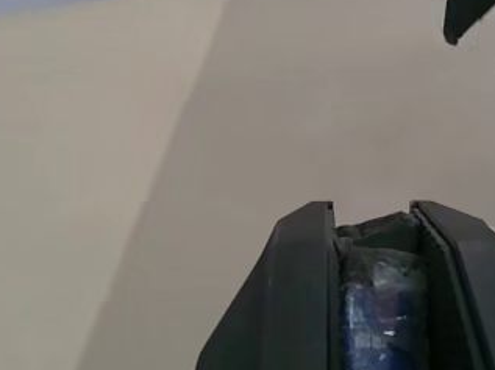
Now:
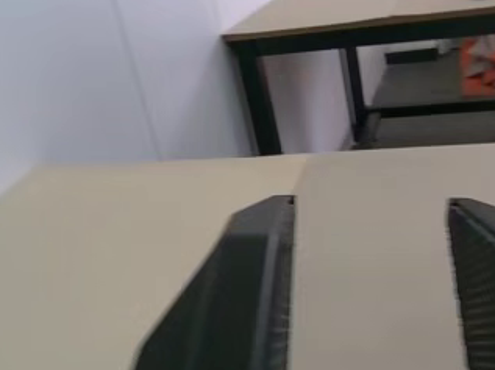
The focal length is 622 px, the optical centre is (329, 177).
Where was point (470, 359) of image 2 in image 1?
on the gripper
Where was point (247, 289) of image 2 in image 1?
on the gripper
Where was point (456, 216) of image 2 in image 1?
on the gripper
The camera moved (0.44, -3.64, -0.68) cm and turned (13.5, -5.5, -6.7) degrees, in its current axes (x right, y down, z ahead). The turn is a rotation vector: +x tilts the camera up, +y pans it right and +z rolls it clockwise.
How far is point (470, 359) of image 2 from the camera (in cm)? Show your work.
Same point in image 1: it moves with the camera, so can't triangulate
Estimated depth: about 8.9 cm
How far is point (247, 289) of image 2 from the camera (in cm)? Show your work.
Same point in image 1: it moves with the camera, so can't triangulate
Estimated depth: about 6.9 cm
